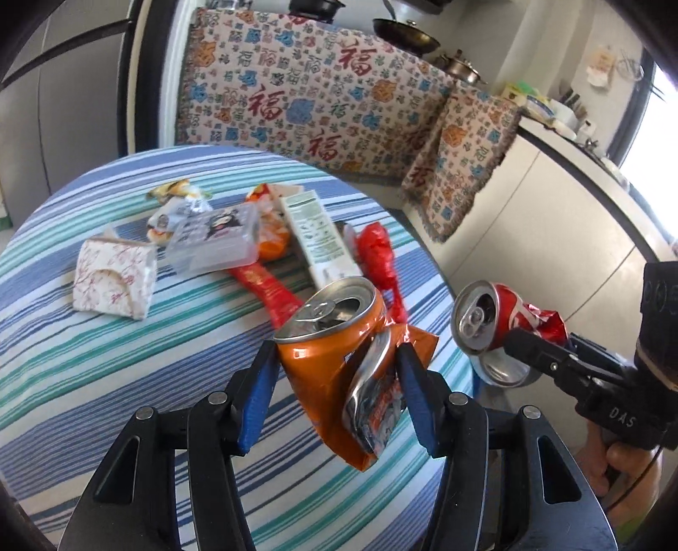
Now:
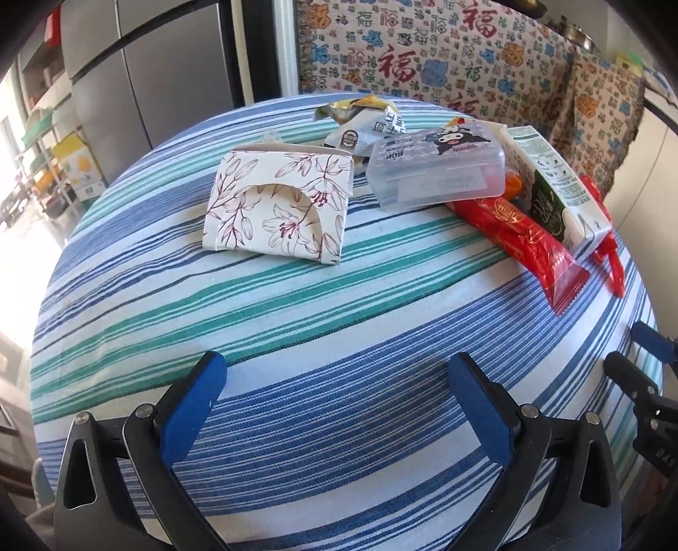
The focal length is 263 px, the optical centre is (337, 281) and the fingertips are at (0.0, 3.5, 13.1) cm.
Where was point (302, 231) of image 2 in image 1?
[123, 299]
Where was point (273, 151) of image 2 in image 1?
[108, 242]
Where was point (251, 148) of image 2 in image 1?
[97, 239]
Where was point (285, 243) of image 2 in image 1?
[115, 307]
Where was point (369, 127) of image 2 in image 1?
[174, 212]
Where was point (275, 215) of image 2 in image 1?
[109, 288]
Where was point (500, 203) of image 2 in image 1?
[251, 269]
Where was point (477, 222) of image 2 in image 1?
[242, 281]
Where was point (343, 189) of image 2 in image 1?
[142, 273]
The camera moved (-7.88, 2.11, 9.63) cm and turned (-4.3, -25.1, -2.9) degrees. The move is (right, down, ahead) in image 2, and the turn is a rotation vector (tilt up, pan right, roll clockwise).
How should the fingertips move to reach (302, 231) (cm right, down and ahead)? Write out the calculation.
In image 1: (123, 299)
Lens distortion: too large to triangulate
Depth ≈ 14.3 cm
Right of the camera = (x - centre x) × depth / focal length = (302 - 337) × 14.3 / 263 = -1.9 cm
Down from the camera = (y - centre y) × depth / focal length = (231 - 281) × 14.3 / 263 = -2.7 cm
Offset = (right, down, depth) - fingertips = (-1.9, -2.7, 14.3) - (0.0, 3.5, 13.1) = (-1.9, -6.2, 1.2) cm
Would closing now pinch that exact spot? no
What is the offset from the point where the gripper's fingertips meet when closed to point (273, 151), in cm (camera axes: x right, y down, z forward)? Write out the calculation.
In image 1: (108, 242)
Lens distortion: large, but it mostly cancels out here
With the camera's turn undone = (108, 242) rotated by (4.3, 25.1, 2.9) degrees = (262, 225)
Disparity in y = 225 - 151 = 74 px
Pixels from centre = 225 - 281 = -56 px
Depth = (focal length × move down - pixels from centre × move ahead) / disparity = (263 × 2.11 - (-56) × 9.63) / 74 = (554.93 - (-539.28)) / 74 = 1094.21 / 74 = 14.8 cm
Right of the camera ≈ -4.0 cm
Down from the camera ≈ -8.3 cm
Offset = (right, down, depth) - fingertips = (-4.0, -8.3, 14.8) - (0.0, 3.5, 13.1) = (-4.0, -11.8, 1.7) cm
Would closing now pinch that exact spot? no
